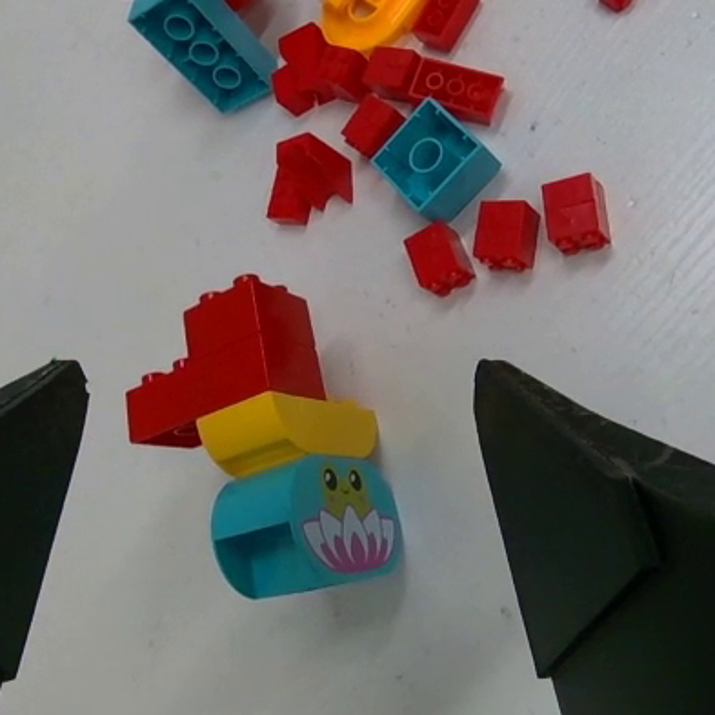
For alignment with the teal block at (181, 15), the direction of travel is left.
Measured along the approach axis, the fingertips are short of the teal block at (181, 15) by 0.197m.
